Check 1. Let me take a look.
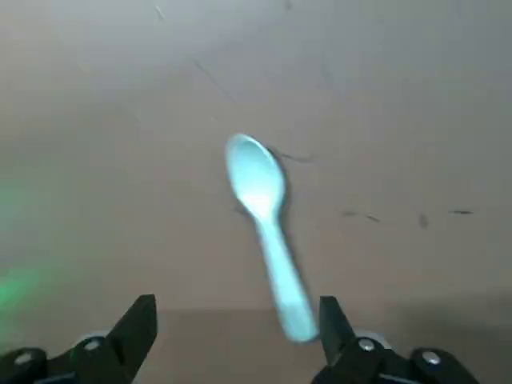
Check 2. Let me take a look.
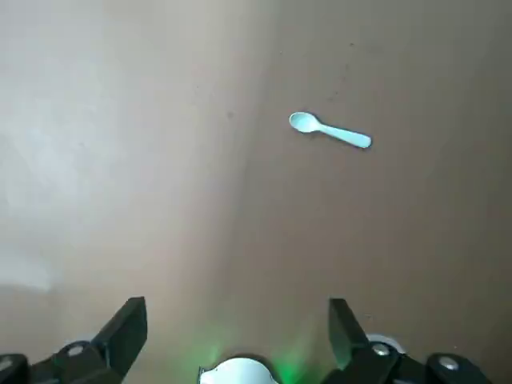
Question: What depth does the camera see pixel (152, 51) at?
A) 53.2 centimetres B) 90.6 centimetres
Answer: A)

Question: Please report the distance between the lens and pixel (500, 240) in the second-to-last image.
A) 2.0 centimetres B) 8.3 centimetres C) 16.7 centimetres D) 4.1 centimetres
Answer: C)

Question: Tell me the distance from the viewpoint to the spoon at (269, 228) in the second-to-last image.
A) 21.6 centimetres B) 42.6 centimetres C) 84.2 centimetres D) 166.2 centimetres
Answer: A)

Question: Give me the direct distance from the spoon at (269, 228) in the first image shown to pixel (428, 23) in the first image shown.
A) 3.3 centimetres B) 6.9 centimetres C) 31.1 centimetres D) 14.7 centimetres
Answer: D)

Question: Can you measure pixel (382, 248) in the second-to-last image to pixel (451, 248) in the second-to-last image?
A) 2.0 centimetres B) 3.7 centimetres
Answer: B)

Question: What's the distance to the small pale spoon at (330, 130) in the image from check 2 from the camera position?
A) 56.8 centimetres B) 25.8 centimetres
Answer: A)

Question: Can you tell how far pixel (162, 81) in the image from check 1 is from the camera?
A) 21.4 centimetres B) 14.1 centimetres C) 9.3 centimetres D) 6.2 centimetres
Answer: A)

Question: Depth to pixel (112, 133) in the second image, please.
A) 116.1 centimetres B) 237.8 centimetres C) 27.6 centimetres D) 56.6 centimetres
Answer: D)

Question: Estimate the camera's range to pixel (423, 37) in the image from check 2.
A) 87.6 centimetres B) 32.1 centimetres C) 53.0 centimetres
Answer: C)

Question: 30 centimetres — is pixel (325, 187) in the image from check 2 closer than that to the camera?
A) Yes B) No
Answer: B)

